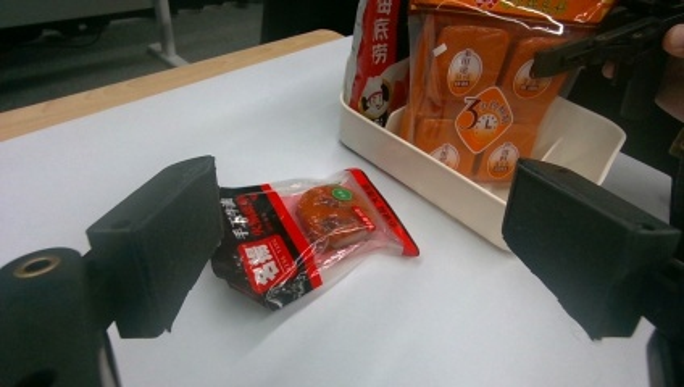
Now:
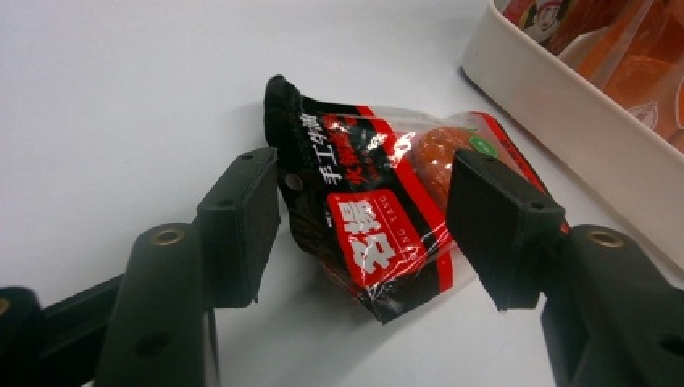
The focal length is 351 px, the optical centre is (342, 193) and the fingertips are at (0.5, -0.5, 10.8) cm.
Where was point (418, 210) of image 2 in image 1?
[293, 243]
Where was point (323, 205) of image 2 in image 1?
[235, 252]
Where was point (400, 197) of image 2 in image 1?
[284, 238]
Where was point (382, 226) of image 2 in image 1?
[272, 256]
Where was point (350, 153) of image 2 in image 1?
[254, 217]
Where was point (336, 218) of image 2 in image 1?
[243, 257]
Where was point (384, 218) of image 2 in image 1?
[274, 252]
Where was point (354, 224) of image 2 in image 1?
[255, 259]
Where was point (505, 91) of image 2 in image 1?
[367, 151]
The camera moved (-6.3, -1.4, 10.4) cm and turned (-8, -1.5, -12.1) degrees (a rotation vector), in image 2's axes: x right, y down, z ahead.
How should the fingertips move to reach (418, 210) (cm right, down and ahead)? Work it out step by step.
In image 1: (293, 243)
Lens distortion: small
Without the rotation = (293, 243) rotated by (8, 1.5, 12.1) degrees = (298, 184)
Parallax in x = 298 - 418 = -120 px
Pixels from centre = 298 - 342 = -44 px
Depth = (focal length * move right - pixels from centre * move ahead) / parallax = (351 * (-6.3) - (-44) * 10.4) / (-120) = (-2211.3 - (-457.6)) / (-120) = -1753.7 / (-120) = 14.6 cm
Right of the camera = (x - centre x) * depth / focal length = (418 - 342) * 14.6 / 351 = 3.2 cm
Down from the camera = (y - centre y) * depth / focal length = (210 - 193) * 14.6 / 351 = 0.7 cm
Offset = (right, down, depth) - fingertips = (3.2, 0.7, 14.6) - (0.5, -0.5, 10.8) = (2.7, 1.2, 3.8) cm
Between the fingers? no
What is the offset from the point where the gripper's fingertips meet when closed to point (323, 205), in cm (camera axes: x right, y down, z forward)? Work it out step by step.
In image 1: (235, 252)
Lens distortion: small
Without the rotation = (235, 252) rotated by (8, 1.5, 12.1) degrees = (241, 180)
Parallax in x = 241 - 323 = -82 px
Pixels from centre = 241 - 342 = -101 px
Depth = (focal length * move right - pixels from centre * move ahead) / parallax = (351 * (-6.3) - (-101) * 10.4) / (-82) = (-2211.3 - (-1050.4)) / (-82) = -1160.9 / (-82) = 14.2 cm
Right of the camera = (x - centre x) * depth / focal length = (323 - 342) * 14.2 / 351 = -0.8 cm
Down from the camera = (y - centre y) * depth / focal length = (205 - 193) * 14.2 / 351 = 0.5 cm
Offset = (right, down, depth) - fingertips = (-0.8, 0.5, 14.2) - (0.5, -0.5, 10.8) = (-1.3, 1.0, 3.4) cm
Between the fingers? no
